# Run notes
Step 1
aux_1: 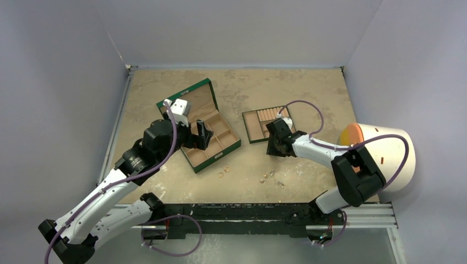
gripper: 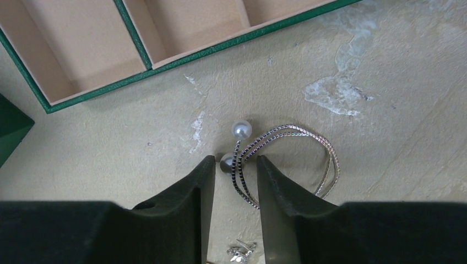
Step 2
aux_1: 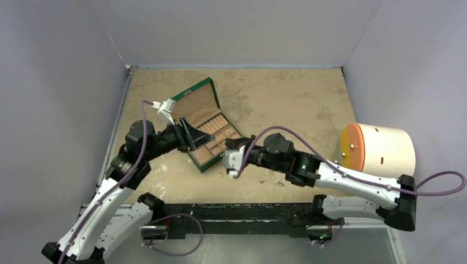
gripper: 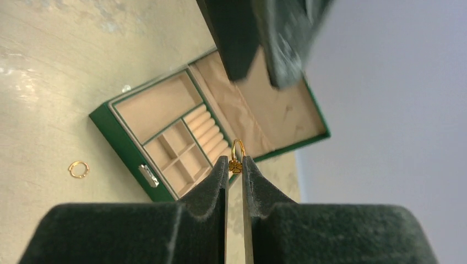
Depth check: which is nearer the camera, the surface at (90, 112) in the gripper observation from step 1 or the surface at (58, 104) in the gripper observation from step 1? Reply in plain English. The surface at (58, 104) in the gripper observation from step 1 is nearer.
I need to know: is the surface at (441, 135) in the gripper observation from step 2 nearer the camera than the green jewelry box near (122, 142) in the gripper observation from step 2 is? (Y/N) N
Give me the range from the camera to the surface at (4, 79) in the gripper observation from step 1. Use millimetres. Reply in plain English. I'd say 150 mm.
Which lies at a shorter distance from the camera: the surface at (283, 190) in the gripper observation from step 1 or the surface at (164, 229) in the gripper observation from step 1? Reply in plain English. It looks like the surface at (164, 229) in the gripper observation from step 1 is nearer.
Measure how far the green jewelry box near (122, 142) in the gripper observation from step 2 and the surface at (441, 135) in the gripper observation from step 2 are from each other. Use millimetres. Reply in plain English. Best guess: 673 mm.
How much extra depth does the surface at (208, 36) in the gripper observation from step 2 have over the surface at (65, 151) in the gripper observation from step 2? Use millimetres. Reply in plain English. The surface at (208, 36) in the gripper observation from step 2 is farther by 263 mm.
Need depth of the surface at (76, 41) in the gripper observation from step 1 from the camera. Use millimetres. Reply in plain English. Depth: 135 mm.
